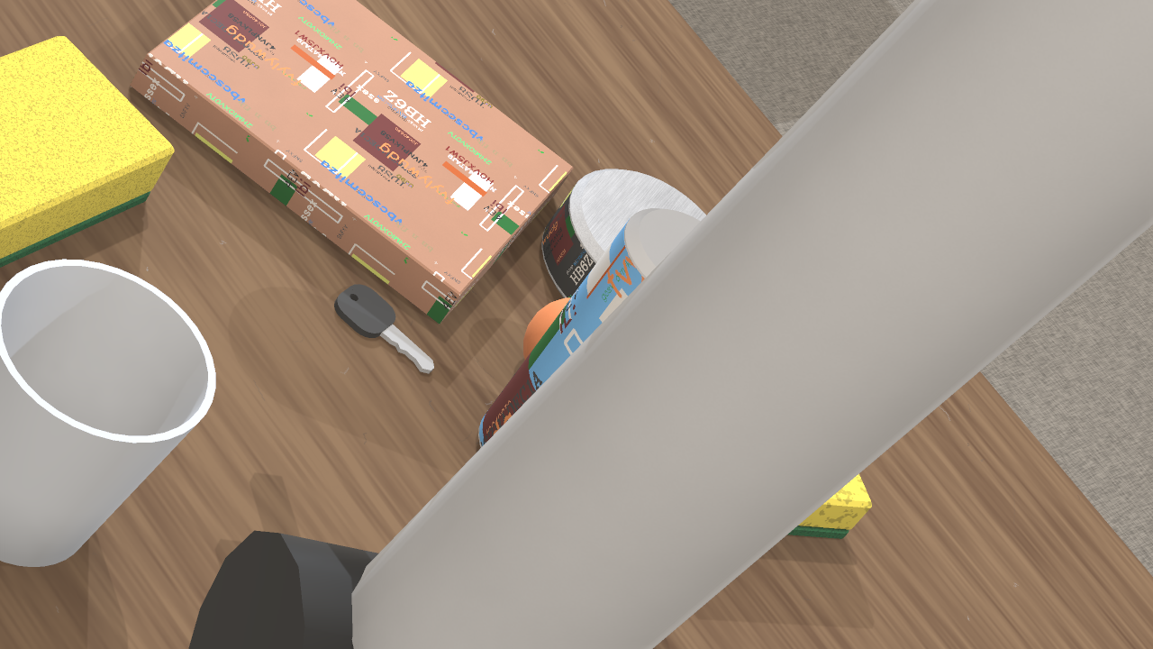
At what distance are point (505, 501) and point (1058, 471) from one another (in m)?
0.635

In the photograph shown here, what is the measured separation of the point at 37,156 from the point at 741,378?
0.478 m

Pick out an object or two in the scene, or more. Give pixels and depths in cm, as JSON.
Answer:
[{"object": "box", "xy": [358, 138], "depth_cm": 123.0}, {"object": "cup", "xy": [98, 379], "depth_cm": 102.1}]

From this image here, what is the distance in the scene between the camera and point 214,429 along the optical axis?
1098 millimetres

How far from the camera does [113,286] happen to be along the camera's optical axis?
99.9 centimetres

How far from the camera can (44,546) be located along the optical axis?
3.266 feet

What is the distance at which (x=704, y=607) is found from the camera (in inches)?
46.10

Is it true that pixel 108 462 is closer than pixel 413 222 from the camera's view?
Yes

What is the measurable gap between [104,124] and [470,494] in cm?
39.1

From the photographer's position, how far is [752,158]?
1413mm

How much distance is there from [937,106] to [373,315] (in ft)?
1.879

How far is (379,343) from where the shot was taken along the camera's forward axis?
1.180m

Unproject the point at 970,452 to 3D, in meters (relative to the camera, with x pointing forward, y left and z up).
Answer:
(1.338, -0.189, -0.061)

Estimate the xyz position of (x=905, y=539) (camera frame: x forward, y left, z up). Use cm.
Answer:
(126.9, -15.0, -9.8)

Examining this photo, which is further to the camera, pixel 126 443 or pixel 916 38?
pixel 126 443

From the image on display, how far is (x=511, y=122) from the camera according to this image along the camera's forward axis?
50.96 inches

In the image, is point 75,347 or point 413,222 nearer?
point 75,347

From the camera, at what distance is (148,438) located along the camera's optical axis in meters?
0.950
